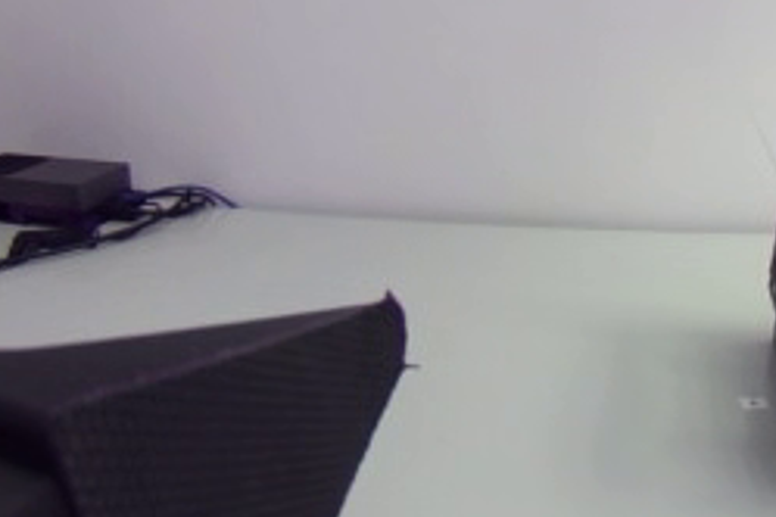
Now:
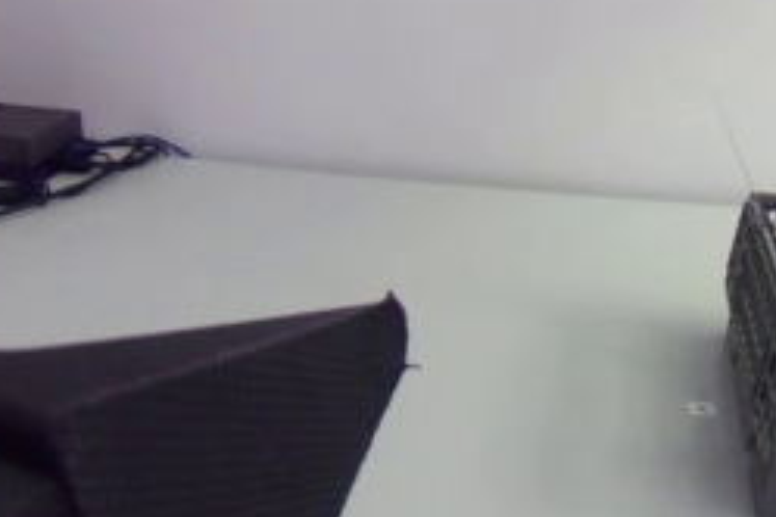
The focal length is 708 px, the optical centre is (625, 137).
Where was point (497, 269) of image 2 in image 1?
[546, 294]
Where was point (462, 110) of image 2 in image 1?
[504, 153]
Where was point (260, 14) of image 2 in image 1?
[305, 66]
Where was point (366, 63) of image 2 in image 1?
[409, 111]
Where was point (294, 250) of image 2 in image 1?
[347, 283]
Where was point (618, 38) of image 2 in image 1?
[651, 76]
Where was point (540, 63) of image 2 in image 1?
[578, 104]
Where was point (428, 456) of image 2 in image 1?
[488, 452]
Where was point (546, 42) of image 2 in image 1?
[582, 83]
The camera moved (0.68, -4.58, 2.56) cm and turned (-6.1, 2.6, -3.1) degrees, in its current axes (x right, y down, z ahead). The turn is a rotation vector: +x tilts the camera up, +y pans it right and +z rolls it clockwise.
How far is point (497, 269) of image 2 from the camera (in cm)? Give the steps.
In image 1: (546, 294)
Lens distortion: small
Corrected for the turn = (546, 294) rotated by (6.1, -2.6, 3.1) degrees = (509, 212)
Parallax in y = 212 - 269 = -57 px
Pixels from centre = 212 - 137 = 75 px
Depth = (focal length * move down - pixels from centre * move ahead) / parallax = (708 * (-4.58) - 75 * 2.56) / (-57) = (-3242.64 - 192) / (-57) = -3434.64 / (-57) = 60.3 cm
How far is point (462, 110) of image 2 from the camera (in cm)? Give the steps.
In image 1: (504, 153)
Lens distortion: small
Corrected for the turn = (504, 153) rotated by (6.1, -2.6, 3.1) degrees = (471, 70)
Parallax in y = 70 - 110 = -40 px
Pixels from centre = 70 - 137 = -67 px
Depth = (focal length * move down - pixels from centre * move ahead) / parallax = (708 * (-4.58) - (-67) * 2.56) / (-40) = (-3242.64 - (-171.52)) / (-40) = -3071.12 / (-40) = 76.8 cm
